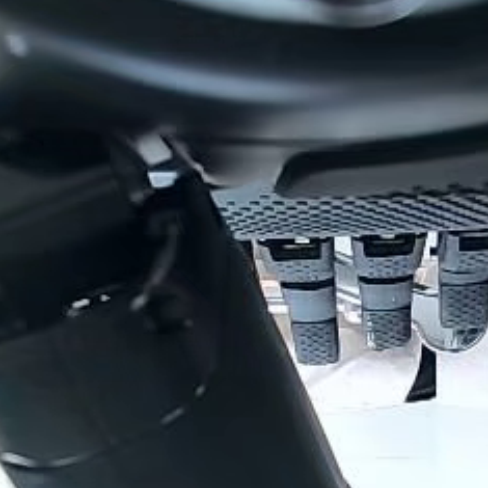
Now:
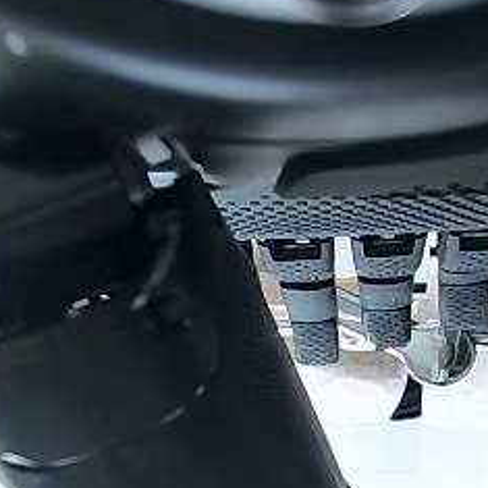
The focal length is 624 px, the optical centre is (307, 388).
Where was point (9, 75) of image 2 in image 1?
on the gripper
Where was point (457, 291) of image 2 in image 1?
on the gripper
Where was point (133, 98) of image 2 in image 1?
on the gripper
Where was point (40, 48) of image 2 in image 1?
on the gripper
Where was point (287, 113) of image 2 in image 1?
on the gripper
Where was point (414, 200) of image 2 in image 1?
on the gripper
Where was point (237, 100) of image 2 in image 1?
on the gripper
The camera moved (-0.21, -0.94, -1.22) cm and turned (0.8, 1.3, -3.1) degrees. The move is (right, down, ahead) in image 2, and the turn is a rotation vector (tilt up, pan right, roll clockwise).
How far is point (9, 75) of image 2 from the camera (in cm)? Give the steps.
In image 1: it moves with the camera, so can't triangulate
Depth by eye ≈ 4.6 cm
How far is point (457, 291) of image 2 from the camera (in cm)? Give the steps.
In image 1: it moves with the camera, so can't triangulate
Depth by eye ≈ 15.6 cm
